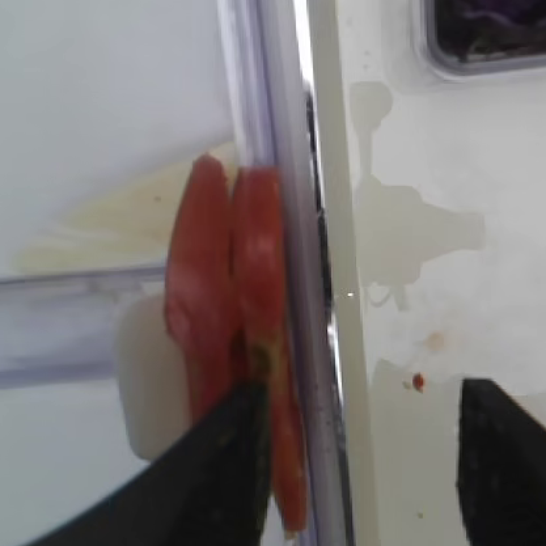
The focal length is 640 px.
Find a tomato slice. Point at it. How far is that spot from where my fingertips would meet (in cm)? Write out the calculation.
Where the fingertips would meet: pixel (367, 425), depth ≈ 12.1 cm
Tomato slice: pixel (259, 269), depth ≈ 14.1 cm
Ahead = object depth - fingertip depth = 14.1 - 12.1 = 2.0 cm
Right of the fingertips ≈ -2.4 cm
Down from the fingertips ≈ -3.0 cm
Straight-line distance = √(ahead² + right² + down²) = √(2.0² + (-2.4)² + (-3.0)²) = 4.3 cm
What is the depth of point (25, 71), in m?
0.184
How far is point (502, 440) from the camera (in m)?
0.092
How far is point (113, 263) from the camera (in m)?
0.198
